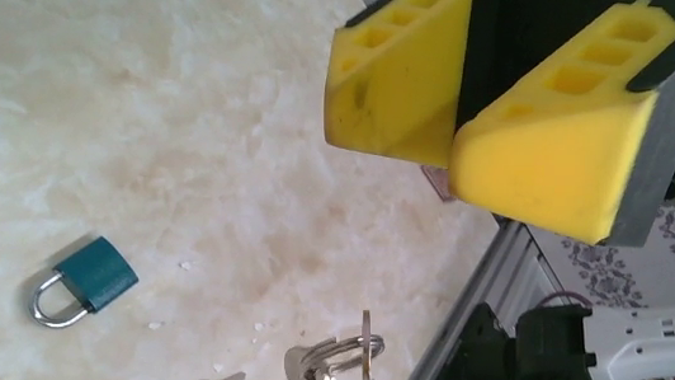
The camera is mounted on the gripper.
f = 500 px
If I push the blue padlock from its right side, will it move away from the centre or toward the centre of the photo?
away from the centre
Would taping a card over the left half of the image leave the blue padlock mostly uncovered?
no
